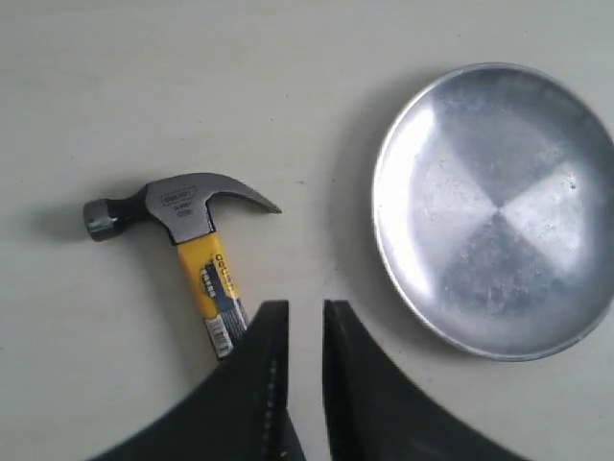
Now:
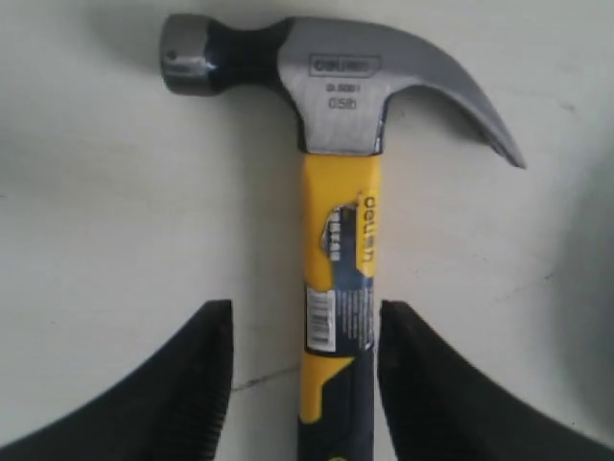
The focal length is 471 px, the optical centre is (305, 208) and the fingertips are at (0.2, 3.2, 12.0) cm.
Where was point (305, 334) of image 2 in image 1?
[214, 350]
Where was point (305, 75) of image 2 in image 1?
[162, 206]
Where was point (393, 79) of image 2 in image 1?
[204, 193]
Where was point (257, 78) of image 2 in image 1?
[138, 218]
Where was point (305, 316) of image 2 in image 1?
[210, 338]
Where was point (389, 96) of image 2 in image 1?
[206, 202]
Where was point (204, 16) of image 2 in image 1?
[102, 199]
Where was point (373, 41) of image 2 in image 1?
[188, 181]
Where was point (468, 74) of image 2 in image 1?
[236, 180]
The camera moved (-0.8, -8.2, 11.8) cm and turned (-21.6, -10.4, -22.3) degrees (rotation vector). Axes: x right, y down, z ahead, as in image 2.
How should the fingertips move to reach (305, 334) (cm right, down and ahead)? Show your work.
In image 1: (214, 350)
Lens distortion: small
Without the rotation = (214, 350) rotated by (21.6, 10.4, 22.3) degrees = (290, 145)
Parallax in y = 145 - 334 = -189 px
Pixels from centre = 145 - 208 = -63 px
Depth = (focal length * move down - pixels from centre * move ahead) / parallax = (471 * (-8.2) - (-63) * 11.8) / (-189) = (-3862.2 - (-743.4)) / (-189) = -3118.8 / (-189) = 16.5 cm
Right of the camera = (x - centre x) * depth / focal length = (305 - 305) * 16.5 / 471 = 0.0 cm
Down from the camera = (y - centre y) * depth / focal length = (334 - 208) * 16.5 / 471 = 4.4 cm
From the fingertips = (right, down, depth) - fingertips = (0.0, 4.4, 16.5) - (0.2, 3.2, 12.0) = (-0.2, 1.2, 4.5) cm
Between the fingers? no
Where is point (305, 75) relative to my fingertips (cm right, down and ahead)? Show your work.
In image 1: (162, 206)
Lens distortion: small
Without the rotation = (162, 206) rotated by (21.6, 10.4, 22.3) degrees = (289, -16)
Parallax in y = -16 - 75 = -91 px
Pixels from centre = -16 - 208 = -224 px
Depth = (focal length * move down - pixels from centre * move ahead) / parallax = (471 * (-8.2) - (-224) * 11.8) / (-91) = (-3862.2 - (-2643.2)) / (-91) = -1219 / (-91) = 13.4 cm
Right of the camera = (x - centre x) * depth / focal length = (305 - 305) * 13.4 / 471 = 0.0 cm
Down from the camera = (y - centre y) * depth / focal length = (75 - 208) * 13.4 / 471 = -3.8 cm
From the fingertips = (right, down, depth) - fingertips = (0.0, -3.8, 13.4) - (0.2, 3.2, 12.0) = (-0.2, -7.0, 1.4) cm
Between the fingers? no
